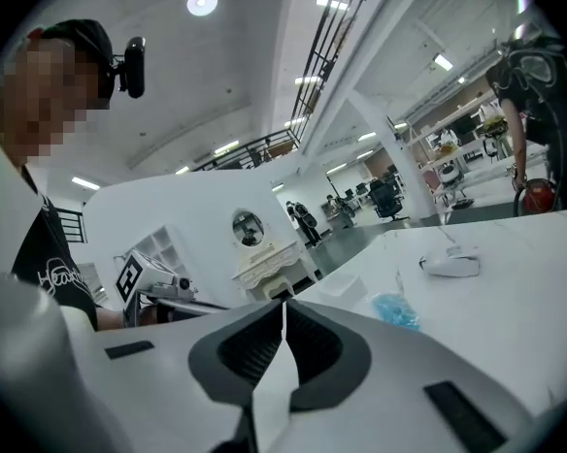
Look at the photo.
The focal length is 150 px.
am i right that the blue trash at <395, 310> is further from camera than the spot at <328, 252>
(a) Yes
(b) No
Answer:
b
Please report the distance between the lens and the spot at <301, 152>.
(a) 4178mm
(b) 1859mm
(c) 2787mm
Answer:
a
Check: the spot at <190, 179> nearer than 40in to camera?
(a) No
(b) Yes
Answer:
a
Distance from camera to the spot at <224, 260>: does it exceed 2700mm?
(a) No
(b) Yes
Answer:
a
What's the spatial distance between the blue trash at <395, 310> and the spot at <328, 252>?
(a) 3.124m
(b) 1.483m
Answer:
a
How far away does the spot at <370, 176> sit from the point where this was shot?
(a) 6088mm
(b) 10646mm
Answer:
a
